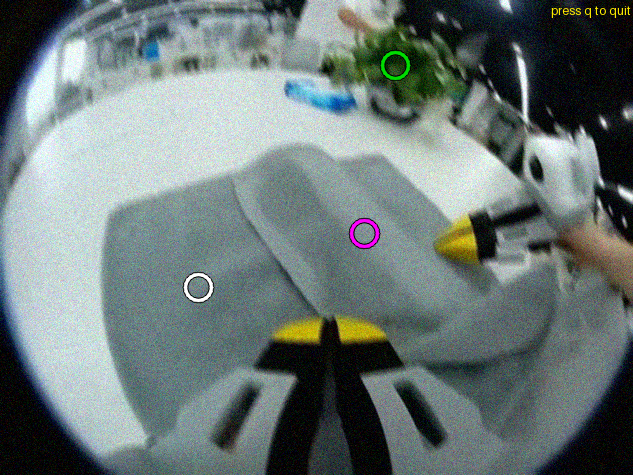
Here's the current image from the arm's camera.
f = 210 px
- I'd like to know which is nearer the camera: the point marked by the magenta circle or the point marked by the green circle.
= point marked by the magenta circle
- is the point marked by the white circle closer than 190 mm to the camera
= yep
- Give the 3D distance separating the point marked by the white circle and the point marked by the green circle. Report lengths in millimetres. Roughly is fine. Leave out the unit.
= 565
